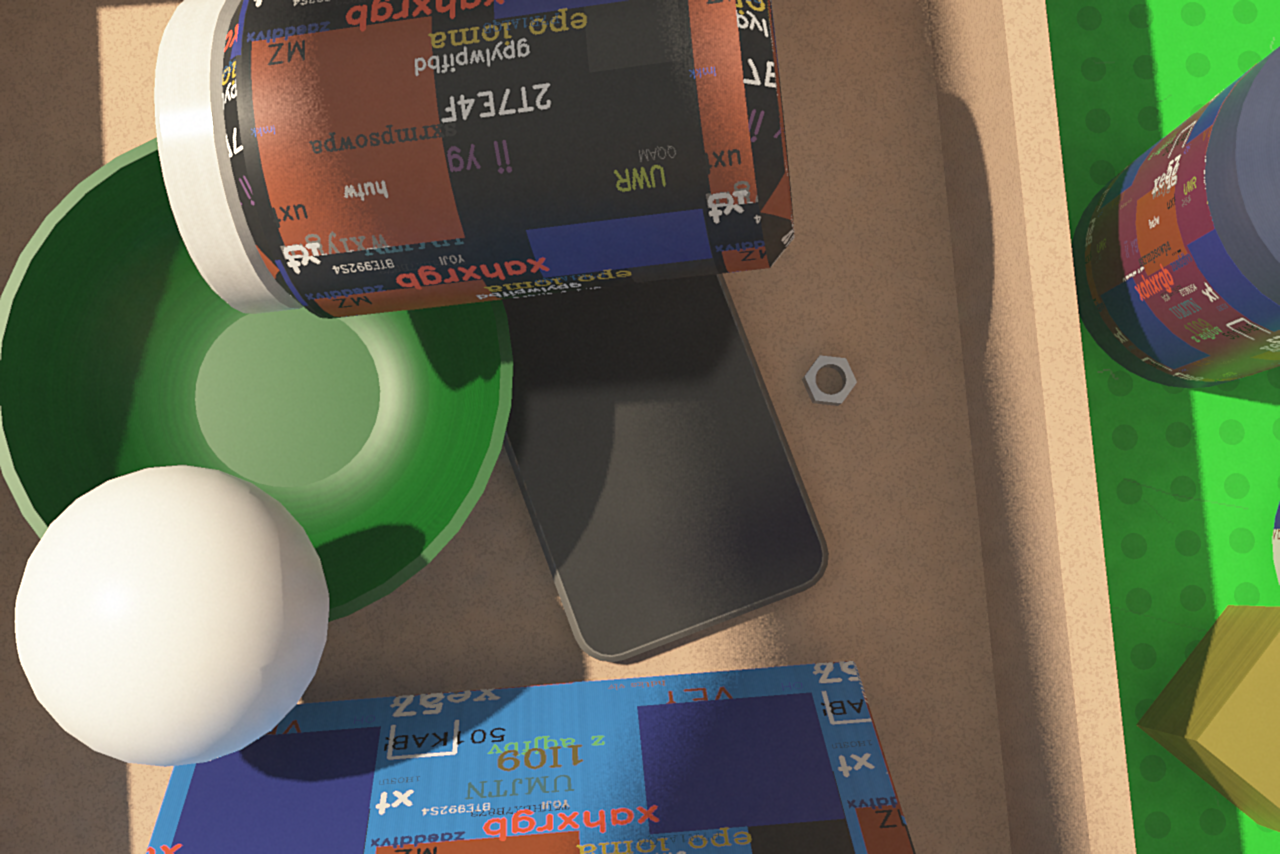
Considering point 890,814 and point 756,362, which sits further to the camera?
point 756,362

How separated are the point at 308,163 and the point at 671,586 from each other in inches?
6.48

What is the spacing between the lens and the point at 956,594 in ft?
1.391

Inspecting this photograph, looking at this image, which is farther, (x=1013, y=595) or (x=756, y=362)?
(x=756, y=362)

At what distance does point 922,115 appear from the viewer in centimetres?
43.8

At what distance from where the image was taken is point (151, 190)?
1.294ft

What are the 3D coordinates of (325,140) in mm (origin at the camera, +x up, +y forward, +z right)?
(58, 304, -64)

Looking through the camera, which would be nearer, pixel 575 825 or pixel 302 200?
pixel 302 200

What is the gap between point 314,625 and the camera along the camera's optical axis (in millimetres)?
330

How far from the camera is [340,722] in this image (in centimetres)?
38.6

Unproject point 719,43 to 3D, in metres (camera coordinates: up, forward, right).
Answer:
(0.075, 0.293, 0.015)

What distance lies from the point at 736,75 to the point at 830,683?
16.9 cm

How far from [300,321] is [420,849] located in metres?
0.156

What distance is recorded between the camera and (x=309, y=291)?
326 mm

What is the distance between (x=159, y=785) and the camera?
1.354 feet

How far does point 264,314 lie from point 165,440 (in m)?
0.044

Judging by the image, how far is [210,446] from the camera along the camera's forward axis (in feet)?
1.374

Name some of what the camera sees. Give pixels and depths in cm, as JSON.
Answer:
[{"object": "nut", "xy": [841, 369], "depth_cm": 42.4}]
